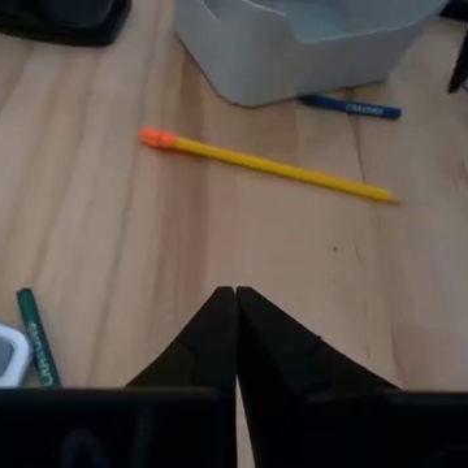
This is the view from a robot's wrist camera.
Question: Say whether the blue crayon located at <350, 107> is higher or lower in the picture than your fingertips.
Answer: Higher

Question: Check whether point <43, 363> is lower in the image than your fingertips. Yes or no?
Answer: Yes

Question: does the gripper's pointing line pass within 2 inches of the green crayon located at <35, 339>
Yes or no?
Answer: No

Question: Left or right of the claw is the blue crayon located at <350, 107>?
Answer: right

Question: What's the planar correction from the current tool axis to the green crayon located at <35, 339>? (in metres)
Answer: left 0.090 / down 0.059

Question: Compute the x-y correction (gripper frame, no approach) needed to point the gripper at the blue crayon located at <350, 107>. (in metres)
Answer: right 0.108 / up 0.039

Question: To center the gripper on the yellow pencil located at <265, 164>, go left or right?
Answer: right

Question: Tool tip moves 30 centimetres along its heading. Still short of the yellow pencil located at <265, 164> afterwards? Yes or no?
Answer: No

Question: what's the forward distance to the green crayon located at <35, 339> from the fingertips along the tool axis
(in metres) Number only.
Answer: 0.075

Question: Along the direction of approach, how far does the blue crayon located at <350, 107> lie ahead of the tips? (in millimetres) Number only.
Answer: 259

